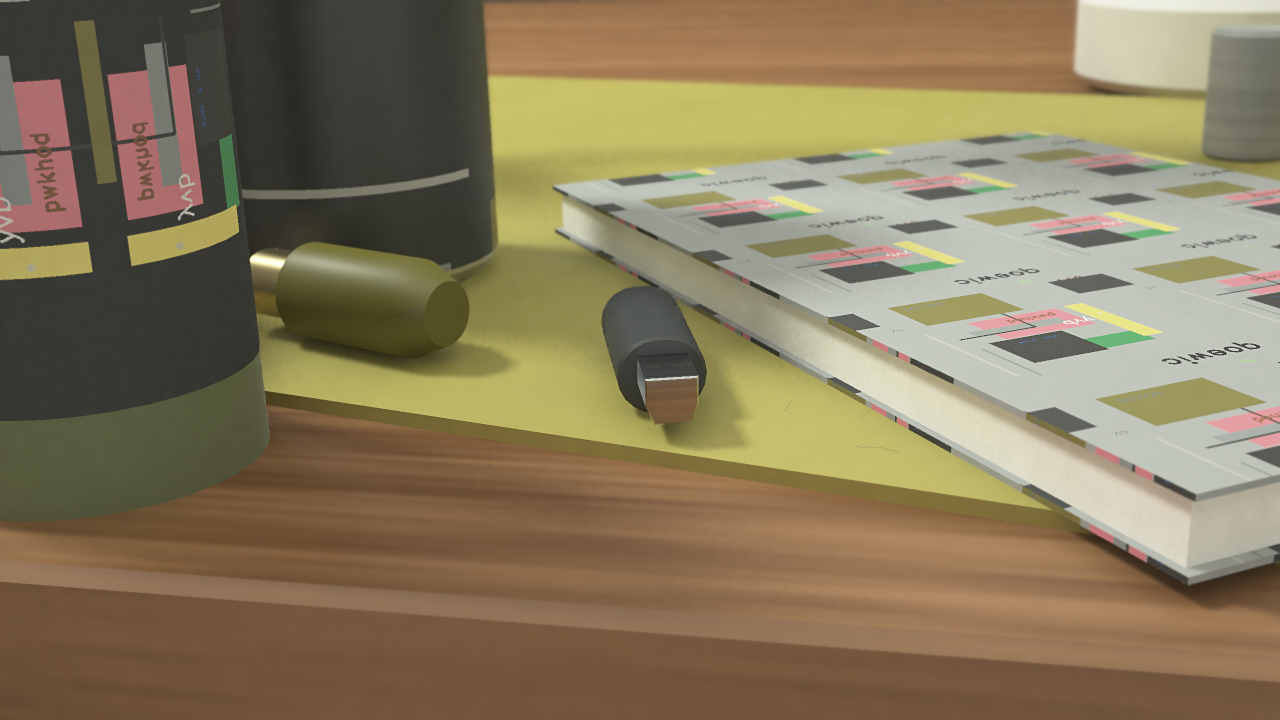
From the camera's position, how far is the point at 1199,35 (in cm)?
51.5

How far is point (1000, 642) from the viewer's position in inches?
6.49

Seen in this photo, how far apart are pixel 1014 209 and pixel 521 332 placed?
0.111 metres

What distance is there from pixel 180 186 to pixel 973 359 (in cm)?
11.6

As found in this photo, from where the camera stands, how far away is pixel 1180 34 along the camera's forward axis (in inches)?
20.42

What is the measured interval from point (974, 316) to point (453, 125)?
116 mm

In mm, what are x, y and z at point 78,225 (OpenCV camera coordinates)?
(-74, -18, 193)

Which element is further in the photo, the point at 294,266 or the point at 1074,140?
the point at 1074,140

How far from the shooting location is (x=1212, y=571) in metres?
0.171

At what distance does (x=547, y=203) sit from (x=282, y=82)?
0.386ft

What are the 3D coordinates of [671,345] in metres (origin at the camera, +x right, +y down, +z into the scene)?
(0.005, -0.002, 0.227)

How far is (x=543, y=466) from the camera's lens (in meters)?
0.218

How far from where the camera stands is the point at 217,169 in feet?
0.684

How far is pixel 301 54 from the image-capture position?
276 millimetres

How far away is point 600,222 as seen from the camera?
0.329 meters

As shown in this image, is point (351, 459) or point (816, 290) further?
point (816, 290)

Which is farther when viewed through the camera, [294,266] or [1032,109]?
[1032,109]
